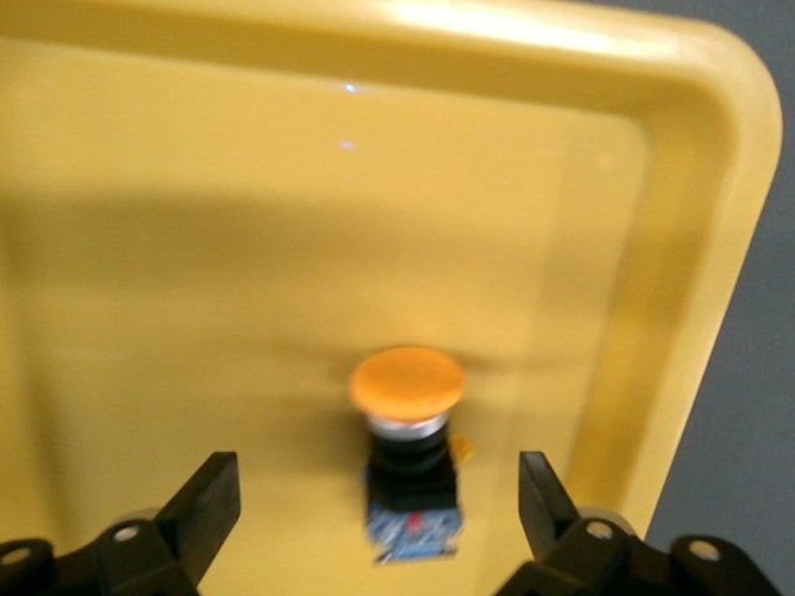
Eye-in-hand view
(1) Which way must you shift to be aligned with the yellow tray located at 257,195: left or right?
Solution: left
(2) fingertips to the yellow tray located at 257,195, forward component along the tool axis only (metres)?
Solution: 0.007
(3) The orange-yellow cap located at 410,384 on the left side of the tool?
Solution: No
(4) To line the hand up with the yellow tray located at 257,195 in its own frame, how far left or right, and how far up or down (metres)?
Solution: left 0.037; up 0.094
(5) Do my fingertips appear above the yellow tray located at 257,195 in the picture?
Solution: No
